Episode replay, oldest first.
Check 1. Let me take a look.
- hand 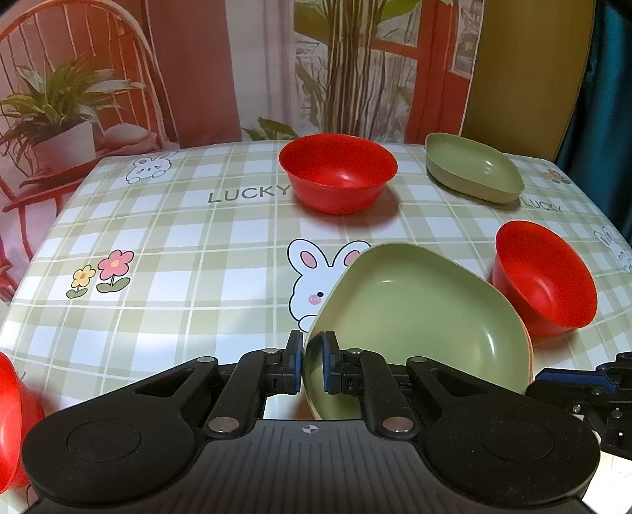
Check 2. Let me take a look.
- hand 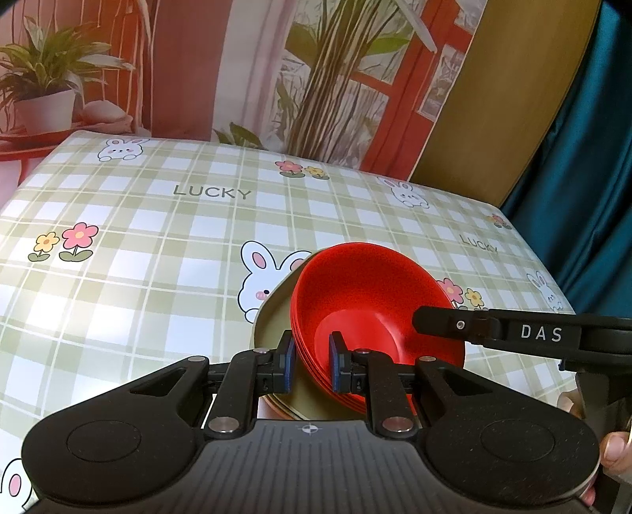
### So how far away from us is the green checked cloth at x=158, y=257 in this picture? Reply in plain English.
About 24.3cm.

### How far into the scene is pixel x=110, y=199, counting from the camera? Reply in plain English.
Looks like 27.2cm.

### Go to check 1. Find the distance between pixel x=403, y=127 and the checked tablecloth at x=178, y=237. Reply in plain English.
40.4cm

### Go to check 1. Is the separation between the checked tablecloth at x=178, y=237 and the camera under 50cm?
Yes.

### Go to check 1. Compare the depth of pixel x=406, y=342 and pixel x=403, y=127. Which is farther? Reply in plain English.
It would be pixel x=403, y=127.

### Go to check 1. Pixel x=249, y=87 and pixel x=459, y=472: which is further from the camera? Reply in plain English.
Pixel x=249, y=87, by depth.

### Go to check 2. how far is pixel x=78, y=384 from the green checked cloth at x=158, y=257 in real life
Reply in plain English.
Around 13.4cm.

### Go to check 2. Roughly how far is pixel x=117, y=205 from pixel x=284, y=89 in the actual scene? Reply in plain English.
It's about 31.1cm.

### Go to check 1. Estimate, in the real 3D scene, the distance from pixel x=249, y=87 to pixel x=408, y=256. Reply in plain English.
Best guess: 36.4cm.

